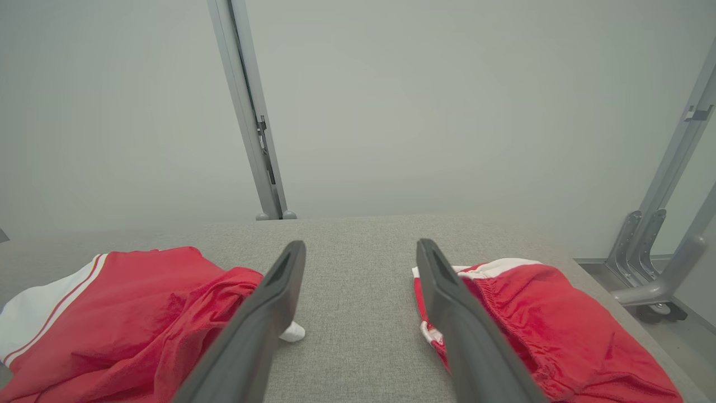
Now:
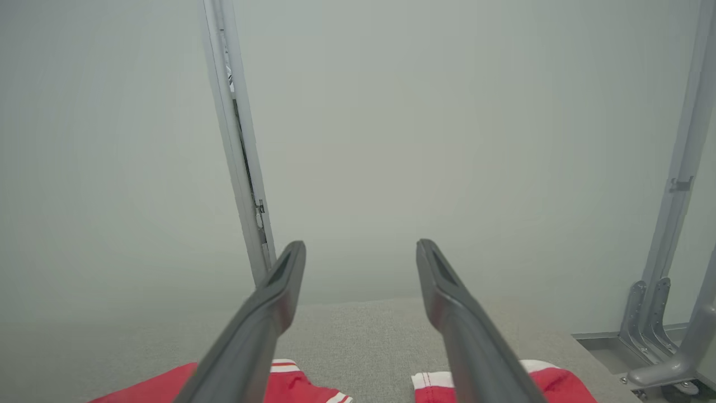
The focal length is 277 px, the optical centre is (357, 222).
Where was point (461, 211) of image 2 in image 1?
[470, 132]
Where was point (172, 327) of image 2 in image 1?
[187, 233]
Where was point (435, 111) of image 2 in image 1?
[452, 15]
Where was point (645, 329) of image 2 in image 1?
[632, 257]
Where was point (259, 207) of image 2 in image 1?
[261, 123]
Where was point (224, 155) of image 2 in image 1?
[221, 65]
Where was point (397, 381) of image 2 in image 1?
[398, 274]
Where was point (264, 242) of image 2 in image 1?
[268, 161]
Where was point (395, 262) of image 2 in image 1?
[399, 185]
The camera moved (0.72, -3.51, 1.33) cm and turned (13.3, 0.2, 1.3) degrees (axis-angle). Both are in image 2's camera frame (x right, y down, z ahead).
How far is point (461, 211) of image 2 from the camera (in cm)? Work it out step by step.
Same point in image 1: (470, 132)
Lens distortion: small
With the camera's turn undone = (470, 132) rotated by (-13.3, -0.2, -1.3) degrees = (462, 197)
Shift in y = 197 - 211 = -14 px
Pixels from centre = 197 - 222 = -25 px
Depth = (focal length * move down - pixels from centre * move ahead) / shift = (277 * (-3.51) - (-25) * 1.33) / (-14) = (-972.27 - (-33.25)) / (-14) = -939.02 / (-14) = 67.1 cm
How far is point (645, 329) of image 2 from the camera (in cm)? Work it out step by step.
Same point in image 1: (632, 257)
Lens distortion: too large to triangulate
Depth by eye ~ 72.2 cm
